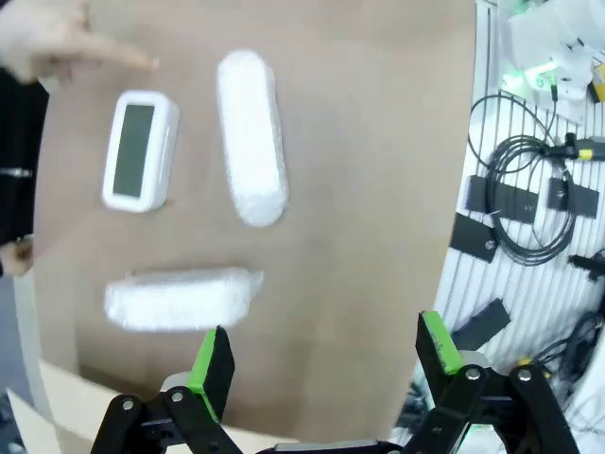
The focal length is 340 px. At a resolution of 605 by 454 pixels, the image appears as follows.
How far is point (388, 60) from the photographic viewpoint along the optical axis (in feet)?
1.25

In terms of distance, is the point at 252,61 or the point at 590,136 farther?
the point at 590,136

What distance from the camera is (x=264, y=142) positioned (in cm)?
32.0

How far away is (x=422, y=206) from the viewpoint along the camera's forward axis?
40.3 cm

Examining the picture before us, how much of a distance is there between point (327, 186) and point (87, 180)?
0.33 metres

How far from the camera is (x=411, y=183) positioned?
15.75 inches

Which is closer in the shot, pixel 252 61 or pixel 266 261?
pixel 252 61

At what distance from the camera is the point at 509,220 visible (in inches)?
21.29

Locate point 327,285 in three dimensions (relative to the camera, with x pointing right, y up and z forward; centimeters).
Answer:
(3.2, -6.7, 41.7)

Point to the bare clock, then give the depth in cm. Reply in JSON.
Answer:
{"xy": [139, 149], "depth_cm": 35.4}

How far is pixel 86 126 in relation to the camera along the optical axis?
1.295 ft

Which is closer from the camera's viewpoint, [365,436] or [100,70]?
[100,70]

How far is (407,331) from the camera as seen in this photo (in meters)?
0.42

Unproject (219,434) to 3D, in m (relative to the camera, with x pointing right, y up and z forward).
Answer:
(-0.021, -0.053, 0.077)

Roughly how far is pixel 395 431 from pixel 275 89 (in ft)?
2.12

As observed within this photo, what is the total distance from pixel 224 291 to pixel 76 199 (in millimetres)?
270

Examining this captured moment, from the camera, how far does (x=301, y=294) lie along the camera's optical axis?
419 millimetres

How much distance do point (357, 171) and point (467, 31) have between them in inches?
10.20
